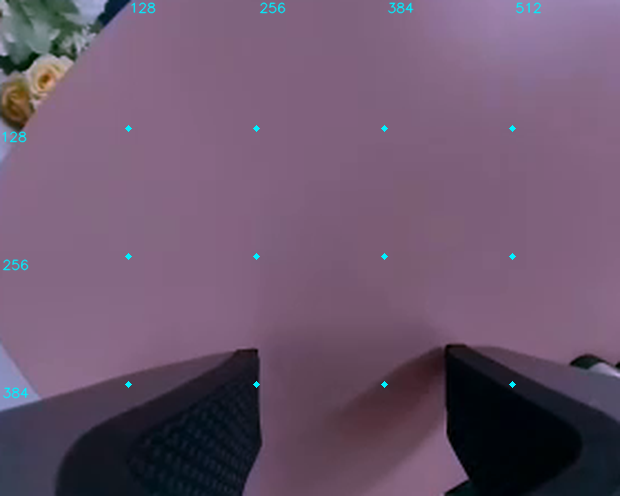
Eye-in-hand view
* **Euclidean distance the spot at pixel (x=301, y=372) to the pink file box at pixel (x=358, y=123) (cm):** 7.3
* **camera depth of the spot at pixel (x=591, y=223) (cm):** 8.6
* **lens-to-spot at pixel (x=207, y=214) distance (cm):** 9.1
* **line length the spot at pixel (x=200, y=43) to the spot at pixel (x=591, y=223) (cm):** 13.0
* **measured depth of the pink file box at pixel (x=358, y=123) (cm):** 8.3
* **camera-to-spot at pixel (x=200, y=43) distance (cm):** 7.8
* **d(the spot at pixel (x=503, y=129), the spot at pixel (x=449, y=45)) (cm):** 2.9
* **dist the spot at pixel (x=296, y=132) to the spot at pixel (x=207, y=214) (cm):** 3.3
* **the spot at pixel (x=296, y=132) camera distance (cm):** 8.4
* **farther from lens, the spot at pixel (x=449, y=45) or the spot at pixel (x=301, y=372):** spot at pixel (x=301, y=372)
